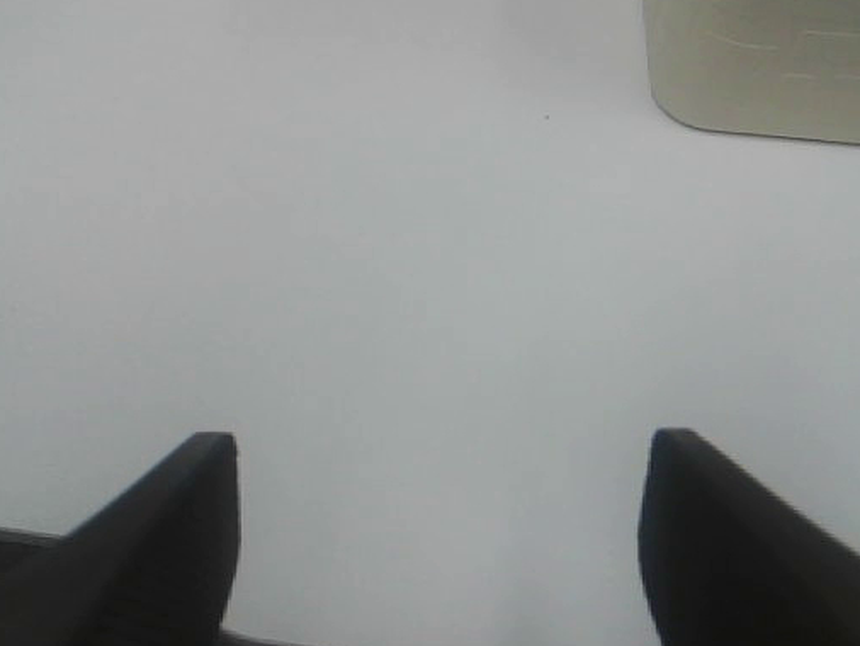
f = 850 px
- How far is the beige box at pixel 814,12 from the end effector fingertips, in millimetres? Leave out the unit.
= 344
